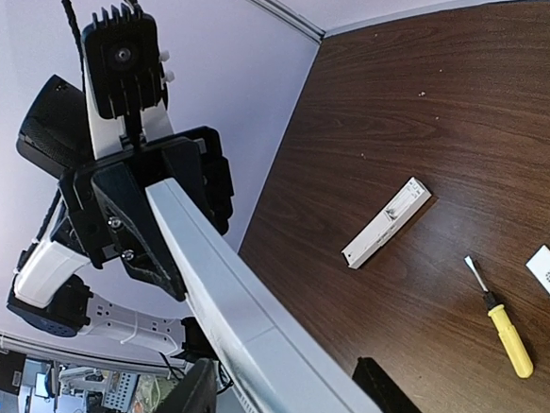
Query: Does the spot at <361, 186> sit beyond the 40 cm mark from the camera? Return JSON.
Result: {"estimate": true}
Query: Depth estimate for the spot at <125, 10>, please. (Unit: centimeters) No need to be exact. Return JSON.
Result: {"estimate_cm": 11}
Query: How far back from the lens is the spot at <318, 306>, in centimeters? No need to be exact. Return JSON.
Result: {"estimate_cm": 49}
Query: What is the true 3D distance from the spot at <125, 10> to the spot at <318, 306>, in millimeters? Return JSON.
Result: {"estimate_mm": 474}
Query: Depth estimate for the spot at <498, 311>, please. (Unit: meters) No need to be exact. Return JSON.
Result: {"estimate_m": 0.26}
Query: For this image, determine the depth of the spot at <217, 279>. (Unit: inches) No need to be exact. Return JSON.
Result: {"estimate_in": 3}
